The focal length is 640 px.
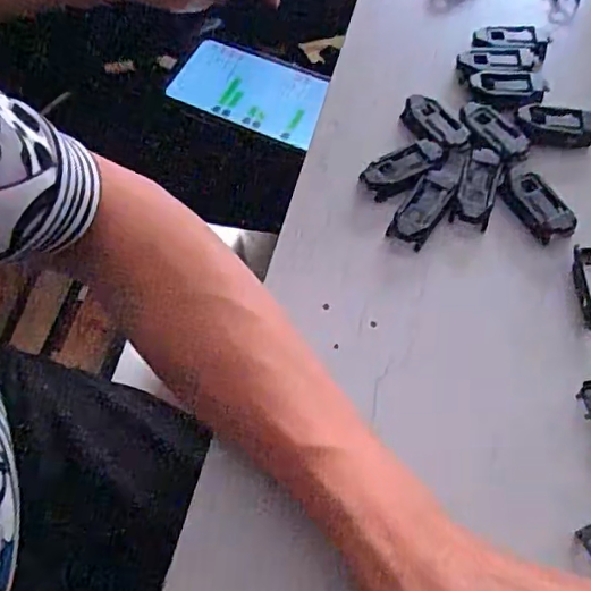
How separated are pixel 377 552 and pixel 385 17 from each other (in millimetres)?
389

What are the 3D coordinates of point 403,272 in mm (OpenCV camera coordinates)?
(60, -13, 350)

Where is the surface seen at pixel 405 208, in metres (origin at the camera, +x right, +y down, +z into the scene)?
(0.063, -0.050, 0.362)

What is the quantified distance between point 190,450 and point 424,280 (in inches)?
7.19

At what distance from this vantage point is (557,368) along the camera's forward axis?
12.76 inches

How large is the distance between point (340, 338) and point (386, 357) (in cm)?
2.6

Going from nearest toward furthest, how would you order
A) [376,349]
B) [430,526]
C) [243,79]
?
[430,526] → [376,349] → [243,79]

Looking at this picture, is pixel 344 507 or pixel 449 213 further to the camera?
pixel 449 213

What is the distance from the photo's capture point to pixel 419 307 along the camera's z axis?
34.1 centimetres

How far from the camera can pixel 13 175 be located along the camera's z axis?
247 mm

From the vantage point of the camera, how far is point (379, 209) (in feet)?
1.204

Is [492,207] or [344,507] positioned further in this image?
[492,207]

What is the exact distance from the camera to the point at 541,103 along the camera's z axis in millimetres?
391

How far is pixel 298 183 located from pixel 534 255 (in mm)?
145

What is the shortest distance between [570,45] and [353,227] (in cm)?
21.2

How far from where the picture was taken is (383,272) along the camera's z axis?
35.1cm

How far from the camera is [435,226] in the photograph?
35.7 cm

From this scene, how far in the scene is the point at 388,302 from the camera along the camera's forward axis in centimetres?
34.3

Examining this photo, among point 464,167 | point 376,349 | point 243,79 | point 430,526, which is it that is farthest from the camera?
point 243,79

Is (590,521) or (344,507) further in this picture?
(590,521)

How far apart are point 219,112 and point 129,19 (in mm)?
122

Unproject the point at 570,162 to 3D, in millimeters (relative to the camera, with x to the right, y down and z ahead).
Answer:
(164, -79, 374)

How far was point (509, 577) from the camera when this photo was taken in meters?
0.230
